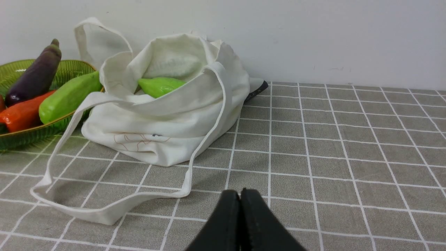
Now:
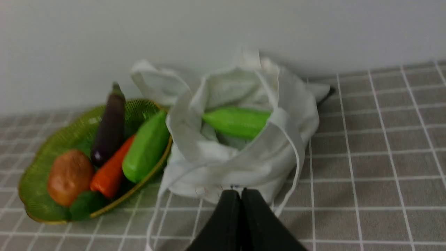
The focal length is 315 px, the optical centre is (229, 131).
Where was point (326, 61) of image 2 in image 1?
[264, 66]
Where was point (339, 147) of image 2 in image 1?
[262, 130]
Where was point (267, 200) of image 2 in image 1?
[186, 155]
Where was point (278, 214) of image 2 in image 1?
[195, 171]
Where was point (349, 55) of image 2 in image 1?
[283, 65]
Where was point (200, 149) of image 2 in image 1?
[130, 99]
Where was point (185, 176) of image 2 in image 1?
[107, 121]
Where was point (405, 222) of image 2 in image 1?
[310, 186]
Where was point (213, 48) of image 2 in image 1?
[164, 28]
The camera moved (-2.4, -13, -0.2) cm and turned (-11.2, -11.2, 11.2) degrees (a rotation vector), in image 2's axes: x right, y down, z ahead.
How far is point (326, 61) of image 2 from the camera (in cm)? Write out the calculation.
Same point in image 1: (264, 66)
Lens distortion: small
Corrected for the turn = (264, 66) rotated by (11.2, 11.2, -11.2) degrees = (311, -18)
Disparity in y = -18 − 61 = -79 px
Pixels from centre = -18 − 131 = -149 px
Depth = (focal length × move down − pixels from centre × move ahead) ÷ disparity = (315 × (-13) − (-149) × (-0.2)) ÷ (-79) = (-4095 − 29.8) ÷ (-79) = -4124.8 ÷ (-79) = 52.2 cm
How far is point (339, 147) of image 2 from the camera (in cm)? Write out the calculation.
Same point in image 1: (262, 130)
Lens distortion: small
Corrected for the turn = (262, 130) rotated by (11.2, 11.2, -11.2) degrees = (321, 53)
Disparity in y = 53 − 147 = -94 px
Pixels from centre = 53 − 131 = -78 px
Depth = (focal length × move down − pixels from centre × move ahead) ÷ disparity = (315 × (-13) − (-78) × (-0.2)) ÷ (-94) = (-4095 − 15.6) ÷ (-94) = -4110.6 ÷ (-94) = 43.7 cm
